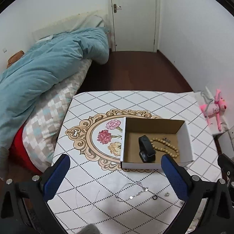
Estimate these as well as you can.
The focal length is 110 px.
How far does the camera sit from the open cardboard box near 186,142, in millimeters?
Maybe 255 mm.

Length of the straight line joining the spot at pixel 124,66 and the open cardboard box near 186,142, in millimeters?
That's roughly 1509 mm.

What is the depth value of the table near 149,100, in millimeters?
423 mm from the camera.

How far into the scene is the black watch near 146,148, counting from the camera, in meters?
0.252 m from the camera.

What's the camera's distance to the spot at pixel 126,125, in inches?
Somewhere near 12.4 in.

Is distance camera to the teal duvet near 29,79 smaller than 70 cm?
yes

